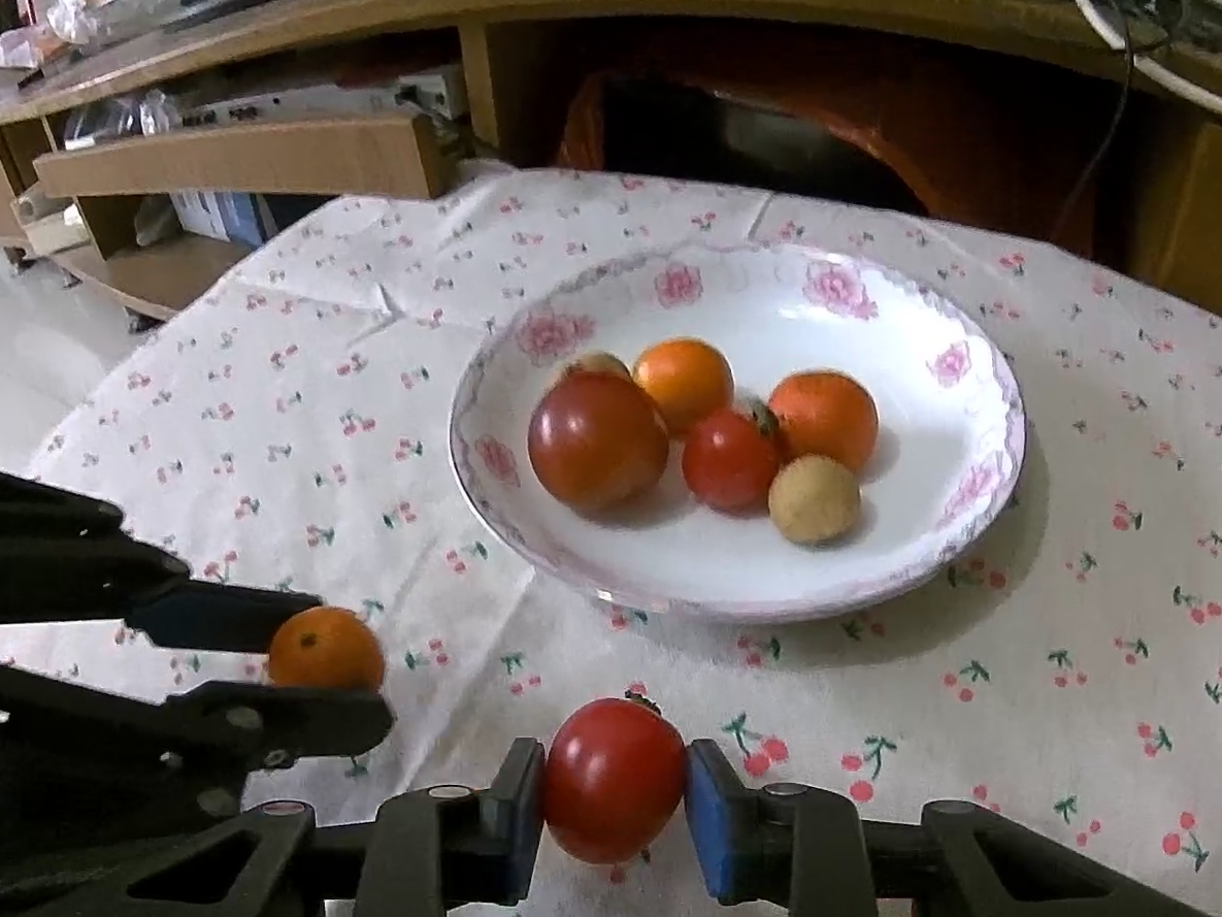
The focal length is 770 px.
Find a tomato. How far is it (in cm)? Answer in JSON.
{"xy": [613, 781], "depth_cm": 13.4}
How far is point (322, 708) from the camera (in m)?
0.16
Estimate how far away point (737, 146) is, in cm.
45.0
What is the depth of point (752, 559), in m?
0.22
